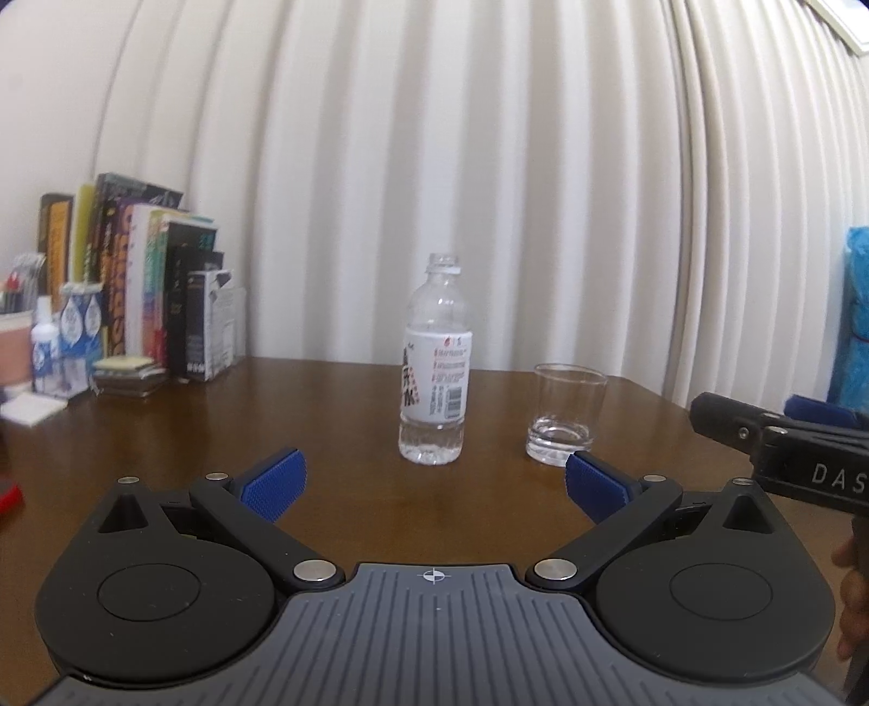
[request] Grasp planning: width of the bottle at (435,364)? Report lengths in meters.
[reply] 0.055 meters
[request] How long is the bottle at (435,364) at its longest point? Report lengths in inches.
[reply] 7.1 inches
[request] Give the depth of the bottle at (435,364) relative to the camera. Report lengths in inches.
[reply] 12.9 inches
